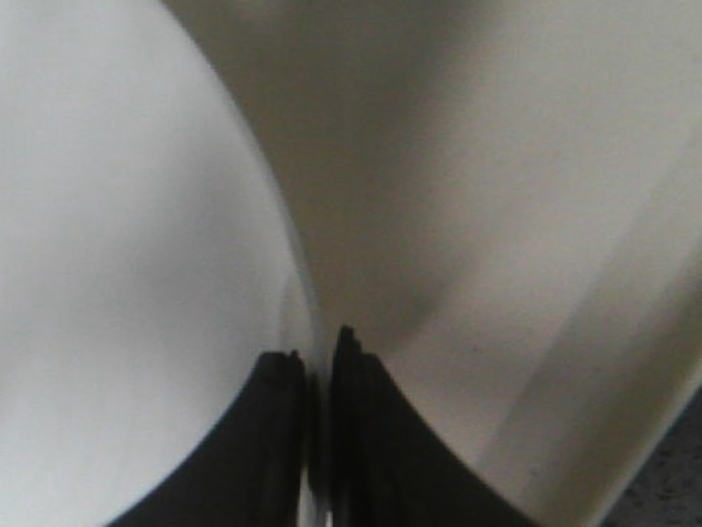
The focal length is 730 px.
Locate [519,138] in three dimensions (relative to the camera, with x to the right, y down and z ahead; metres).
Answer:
(0.028, -0.021, 0.122)

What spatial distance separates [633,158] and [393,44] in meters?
0.04

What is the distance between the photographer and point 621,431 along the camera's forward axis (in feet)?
0.42

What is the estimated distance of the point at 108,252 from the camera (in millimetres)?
138

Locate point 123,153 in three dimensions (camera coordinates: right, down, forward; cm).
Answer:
(-4.2, -2.0, 13.4)

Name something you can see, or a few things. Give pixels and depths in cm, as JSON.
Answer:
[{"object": "tray floor", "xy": [516, 140], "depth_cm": 12.2}]

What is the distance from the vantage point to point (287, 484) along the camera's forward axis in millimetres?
85

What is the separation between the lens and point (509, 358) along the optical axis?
5.10 inches

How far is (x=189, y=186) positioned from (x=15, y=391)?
0.188 feet

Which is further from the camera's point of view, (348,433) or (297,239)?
(297,239)

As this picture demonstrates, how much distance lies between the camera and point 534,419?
0.429ft

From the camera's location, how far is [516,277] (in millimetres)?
127

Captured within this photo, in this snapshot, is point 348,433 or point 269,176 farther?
point 269,176

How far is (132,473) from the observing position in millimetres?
148

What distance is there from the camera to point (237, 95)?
0.13 m

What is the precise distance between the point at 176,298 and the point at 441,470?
0.07m

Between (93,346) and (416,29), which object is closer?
(416,29)

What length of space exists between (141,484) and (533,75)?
0.11m
